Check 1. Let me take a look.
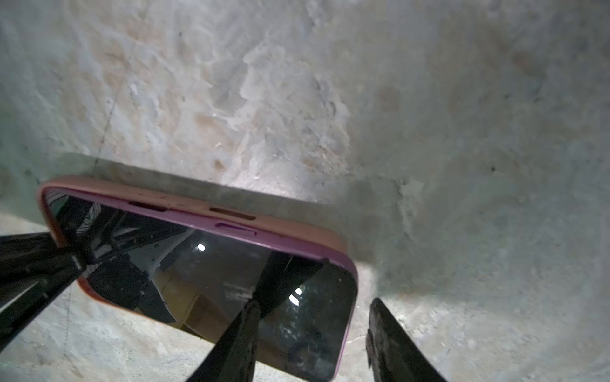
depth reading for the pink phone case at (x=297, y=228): 3.6 in.
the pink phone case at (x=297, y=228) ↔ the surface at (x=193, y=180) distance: 2.0 in.
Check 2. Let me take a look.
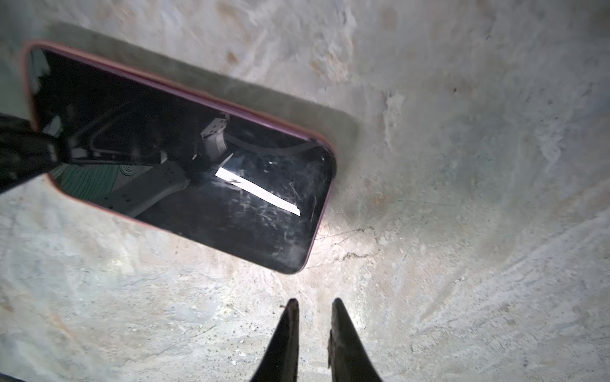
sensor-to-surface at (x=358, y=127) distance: 4.2 in.
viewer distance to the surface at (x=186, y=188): 4.3 in.
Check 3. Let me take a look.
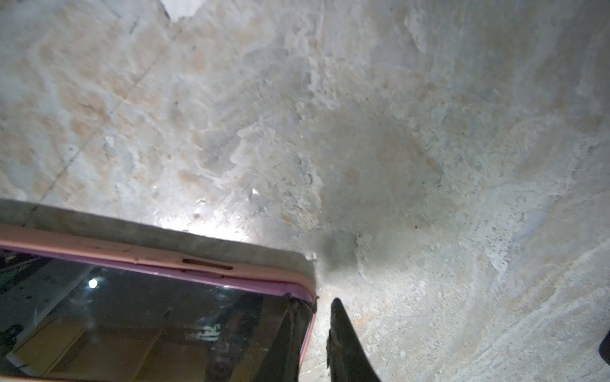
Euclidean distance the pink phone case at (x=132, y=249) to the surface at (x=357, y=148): 4.1 in.
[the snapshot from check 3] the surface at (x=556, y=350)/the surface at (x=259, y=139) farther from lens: The surface at (x=556, y=350).
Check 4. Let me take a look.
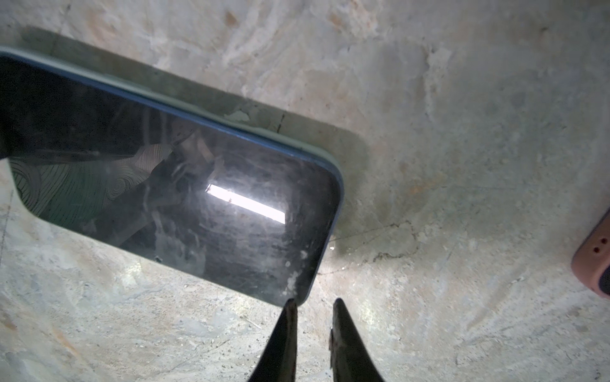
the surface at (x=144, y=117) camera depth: 3.2 in.
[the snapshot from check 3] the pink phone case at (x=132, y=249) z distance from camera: 3.5 in.
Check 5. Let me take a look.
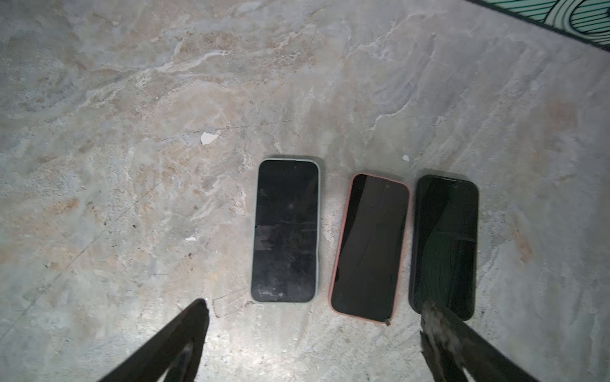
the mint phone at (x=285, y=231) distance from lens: 9.5 in.
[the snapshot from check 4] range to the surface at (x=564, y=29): 2.9 in.
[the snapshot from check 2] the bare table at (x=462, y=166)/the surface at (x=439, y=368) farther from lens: The surface at (x=439, y=368).
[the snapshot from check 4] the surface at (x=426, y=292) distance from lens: 4.5 in.
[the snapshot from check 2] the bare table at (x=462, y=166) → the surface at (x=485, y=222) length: 1.4 in.
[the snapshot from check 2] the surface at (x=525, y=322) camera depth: 5.4 in.
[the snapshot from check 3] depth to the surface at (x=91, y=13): 2.9 in.
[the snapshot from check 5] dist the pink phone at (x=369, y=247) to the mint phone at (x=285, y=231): 3.8 in.
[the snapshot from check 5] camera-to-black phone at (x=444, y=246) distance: 9.7 in.
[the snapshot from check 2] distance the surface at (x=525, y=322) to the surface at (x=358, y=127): 6.4 in.
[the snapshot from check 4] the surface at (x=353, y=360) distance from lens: 2.6 in.
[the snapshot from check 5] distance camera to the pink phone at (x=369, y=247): 9.5 in.
